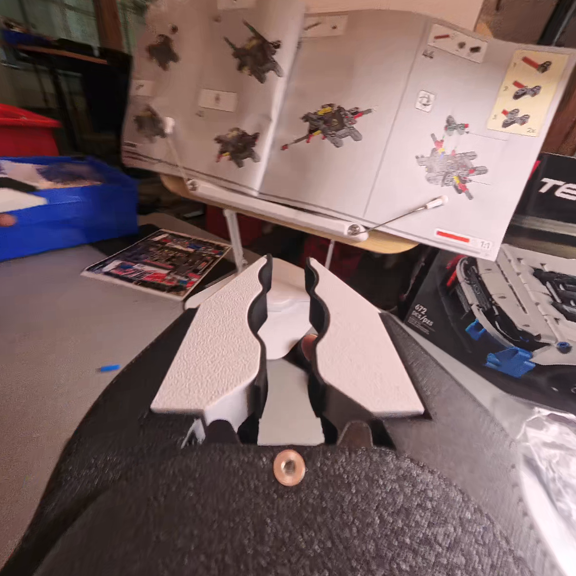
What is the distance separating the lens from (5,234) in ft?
1.245

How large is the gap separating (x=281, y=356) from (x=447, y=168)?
260 mm

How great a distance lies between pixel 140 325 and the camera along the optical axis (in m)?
0.337

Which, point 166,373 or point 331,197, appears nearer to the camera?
point 166,373

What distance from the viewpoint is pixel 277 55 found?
0.258 m

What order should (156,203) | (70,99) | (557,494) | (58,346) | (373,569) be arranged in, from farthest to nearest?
(70,99) → (156,203) → (58,346) → (557,494) → (373,569)

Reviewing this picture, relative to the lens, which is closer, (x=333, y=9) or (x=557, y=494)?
(x=557, y=494)

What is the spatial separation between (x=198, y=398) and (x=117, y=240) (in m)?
0.539

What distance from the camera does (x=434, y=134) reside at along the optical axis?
0.231 m

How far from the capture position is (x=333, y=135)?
0.254m

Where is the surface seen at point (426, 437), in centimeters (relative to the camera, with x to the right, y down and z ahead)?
(3.0, 3.3, 5.8)

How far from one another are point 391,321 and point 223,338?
0.057 metres

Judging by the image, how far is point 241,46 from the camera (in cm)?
27.2

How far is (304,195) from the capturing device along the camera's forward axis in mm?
267

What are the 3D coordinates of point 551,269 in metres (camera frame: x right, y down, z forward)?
(0.271, -0.019, 0.268)

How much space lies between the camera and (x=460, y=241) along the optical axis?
0.804 feet

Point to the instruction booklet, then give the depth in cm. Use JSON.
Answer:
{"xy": [333, 122], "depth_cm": 25.3}

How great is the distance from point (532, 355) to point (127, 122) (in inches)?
22.90
